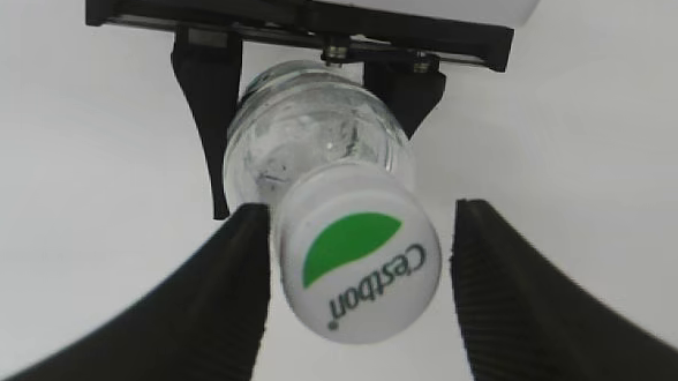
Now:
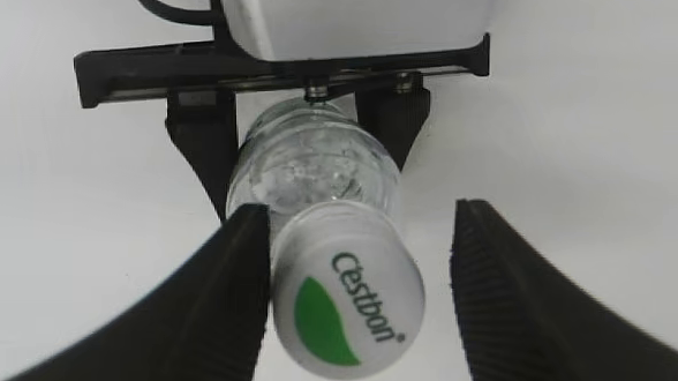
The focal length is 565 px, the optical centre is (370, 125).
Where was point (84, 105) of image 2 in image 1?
[88, 22]
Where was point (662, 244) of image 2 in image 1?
[593, 261]
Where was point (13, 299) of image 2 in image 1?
out of view
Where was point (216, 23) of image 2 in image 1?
out of view
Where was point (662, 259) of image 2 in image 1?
[590, 275]
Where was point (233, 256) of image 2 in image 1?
on the gripper
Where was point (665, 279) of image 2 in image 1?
hidden
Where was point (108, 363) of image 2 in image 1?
on the gripper
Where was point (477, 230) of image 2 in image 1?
on the gripper
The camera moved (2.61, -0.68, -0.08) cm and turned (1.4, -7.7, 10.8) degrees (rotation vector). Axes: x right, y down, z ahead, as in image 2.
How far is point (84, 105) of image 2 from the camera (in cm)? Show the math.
Match in image 1: (88, 22)
Lens distortion: small
Corrected for the turn = (88, 22) rotated by (-1.4, 7.7, -10.8) degrees = (166, 86)
Parallax in x = 166 - 84 = 82 px
Pixels from centre = 166 - 370 = -204 px
Depth = (focal length * move right - pixels from centre * move ahead) / parallax = (565 * 2.61 - (-204) * (-0.08)) / 82 = (1474.65 - 16.32) / 82 = 1458.33 / 82 = 17.8 cm
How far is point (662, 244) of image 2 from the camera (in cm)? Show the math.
Match in image 1: (593, 261)
Lens distortion: small
Corrected for the turn = (593, 261) rotated by (-1.4, 7.7, -10.8) degrees = (713, 230)
Parallax in x = 713 - 662 = 51 px
Pixels from centre = 713 - 370 = 343 px
Depth = (focal length * move right - pixels from centre * move ahead) / parallax = (565 * 2.61 - 343 * (-0.08)) / 51 = (1474.65 - (-27.44)) / 51 = 1502.09 / 51 = 29.5 cm
